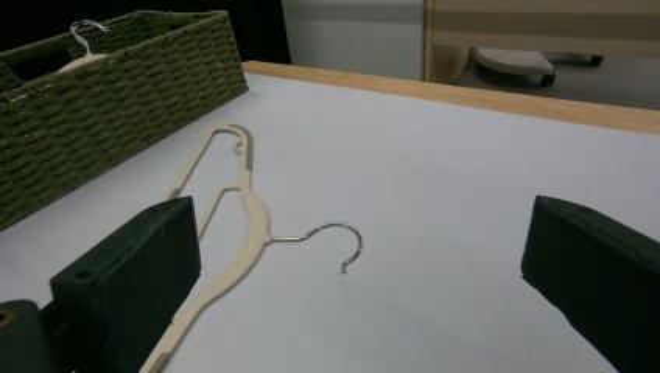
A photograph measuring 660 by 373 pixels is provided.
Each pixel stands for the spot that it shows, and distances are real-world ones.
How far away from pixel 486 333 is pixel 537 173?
0.173 metres

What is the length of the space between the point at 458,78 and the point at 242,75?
157.9cm

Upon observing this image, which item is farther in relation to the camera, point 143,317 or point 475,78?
point 475,78

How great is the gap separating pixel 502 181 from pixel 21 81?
69.3cm

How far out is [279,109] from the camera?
485 mm

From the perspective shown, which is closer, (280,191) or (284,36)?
(280,191)

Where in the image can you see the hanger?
(234, 210)

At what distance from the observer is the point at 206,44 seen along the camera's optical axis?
47.6cm

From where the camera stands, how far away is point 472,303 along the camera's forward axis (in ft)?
0.726

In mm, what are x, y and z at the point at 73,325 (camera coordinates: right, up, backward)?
(-43, -23, -56)

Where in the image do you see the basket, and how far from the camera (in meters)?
(117, 94), 0.405 meters

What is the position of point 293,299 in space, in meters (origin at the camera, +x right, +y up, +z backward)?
(-0.025, -0.080, -0.243)

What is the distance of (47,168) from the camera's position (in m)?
0.369

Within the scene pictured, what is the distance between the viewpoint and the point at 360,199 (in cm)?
31.4

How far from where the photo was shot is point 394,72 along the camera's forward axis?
1.554 metres

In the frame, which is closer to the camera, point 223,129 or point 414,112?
point 414,112

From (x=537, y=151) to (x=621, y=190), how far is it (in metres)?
0.075

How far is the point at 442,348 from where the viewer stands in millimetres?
202

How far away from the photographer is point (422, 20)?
136.3cm
